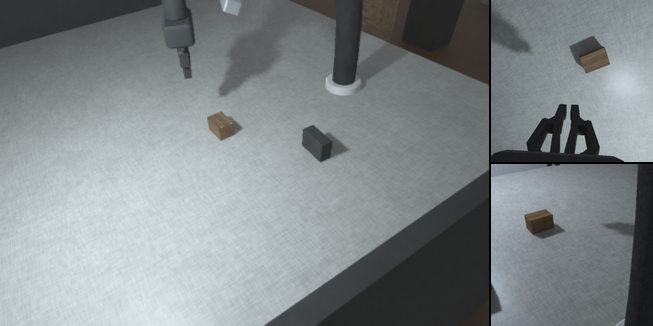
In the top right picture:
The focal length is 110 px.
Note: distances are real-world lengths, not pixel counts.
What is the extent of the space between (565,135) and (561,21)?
339 mm

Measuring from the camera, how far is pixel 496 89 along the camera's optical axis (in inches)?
12.39

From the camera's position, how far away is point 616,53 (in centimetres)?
25.3

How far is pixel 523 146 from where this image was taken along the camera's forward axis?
39.6 centimetres

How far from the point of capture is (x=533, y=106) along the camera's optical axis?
1.074 feet

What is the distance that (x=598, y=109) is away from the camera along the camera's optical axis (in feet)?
1.035

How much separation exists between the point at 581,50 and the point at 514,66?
18.0 cm

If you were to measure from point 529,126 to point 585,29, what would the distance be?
0.338 m

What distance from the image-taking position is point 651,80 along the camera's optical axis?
271 mm

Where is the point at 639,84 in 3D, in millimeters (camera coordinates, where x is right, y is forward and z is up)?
(177, 277, -8)

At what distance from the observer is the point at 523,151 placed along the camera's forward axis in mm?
76

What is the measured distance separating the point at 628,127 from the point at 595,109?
12.5cm

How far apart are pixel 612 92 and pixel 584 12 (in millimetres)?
205

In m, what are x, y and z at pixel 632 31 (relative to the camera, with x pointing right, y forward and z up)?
(0.134, 0.234, 0.109)

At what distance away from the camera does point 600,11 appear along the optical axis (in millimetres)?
224

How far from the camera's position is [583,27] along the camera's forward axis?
23.8cm

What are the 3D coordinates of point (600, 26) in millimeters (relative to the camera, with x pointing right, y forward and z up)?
(64, 235, 120)
